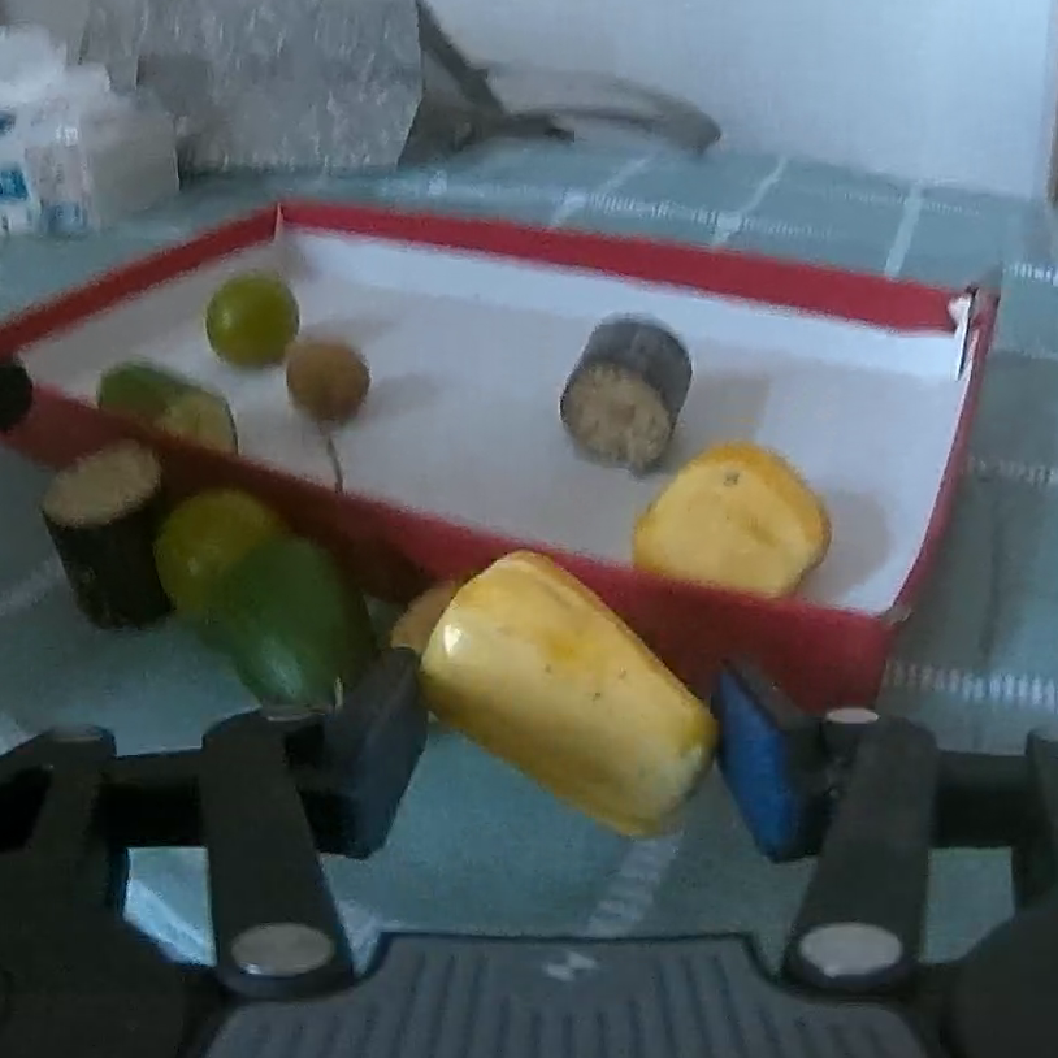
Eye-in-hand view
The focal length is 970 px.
If this picture were projected onto a translucent screen, which side would the tray seen at (x=858, y=377) be on for someone watching from behind it: left or right? Answer: left
Suppose the planner mirrors the frame horizontally. Which side, right or left, holds the tray seen at (x=858, y=377)? Answer: left
If we cropped this photo down to only its right half, would the brown fruit seen at (x=324, y=371) still be in it? Answer: no
